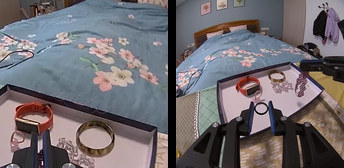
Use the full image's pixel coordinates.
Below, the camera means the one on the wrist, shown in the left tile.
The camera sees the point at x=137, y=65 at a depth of 65 centimetres.
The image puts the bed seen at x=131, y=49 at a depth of 78 centimetres.
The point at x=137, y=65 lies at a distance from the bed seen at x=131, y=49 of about 16 centimetres.
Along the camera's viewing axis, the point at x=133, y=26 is 120 centimetres out.
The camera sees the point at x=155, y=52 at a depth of 83 centimetres.
